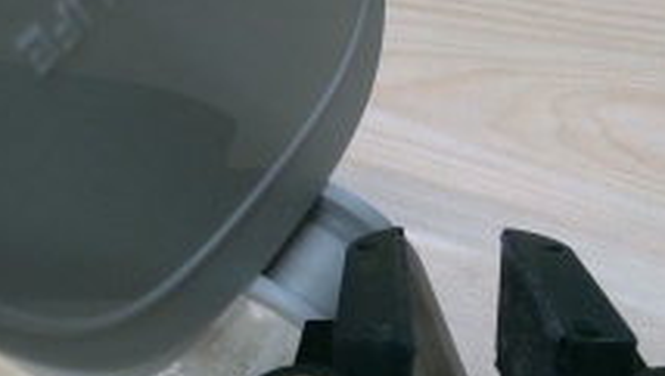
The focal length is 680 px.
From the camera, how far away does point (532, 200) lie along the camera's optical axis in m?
0.21

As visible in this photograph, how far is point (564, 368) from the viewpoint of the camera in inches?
2.82

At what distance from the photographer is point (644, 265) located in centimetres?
18.4

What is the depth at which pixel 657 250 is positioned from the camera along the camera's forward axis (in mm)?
186

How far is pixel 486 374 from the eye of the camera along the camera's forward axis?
17.7 centimetres

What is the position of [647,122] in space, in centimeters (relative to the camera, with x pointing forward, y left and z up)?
(21.5, -10.3, 2.2)

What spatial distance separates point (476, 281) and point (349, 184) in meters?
0.06

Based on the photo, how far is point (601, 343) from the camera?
0.231 feet

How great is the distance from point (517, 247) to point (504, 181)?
0.12 m

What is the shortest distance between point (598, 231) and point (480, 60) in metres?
0.09

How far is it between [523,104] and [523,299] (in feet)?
0.52

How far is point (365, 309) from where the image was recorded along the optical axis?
0.08 meters

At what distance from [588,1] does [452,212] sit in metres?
0.11

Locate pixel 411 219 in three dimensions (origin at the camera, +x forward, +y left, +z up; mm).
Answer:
(216, -26, -10)

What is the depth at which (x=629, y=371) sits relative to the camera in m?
0.07

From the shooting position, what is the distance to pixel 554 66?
241 millimetres

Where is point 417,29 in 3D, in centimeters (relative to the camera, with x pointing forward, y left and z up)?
(27.2, -3.4, 6.3)
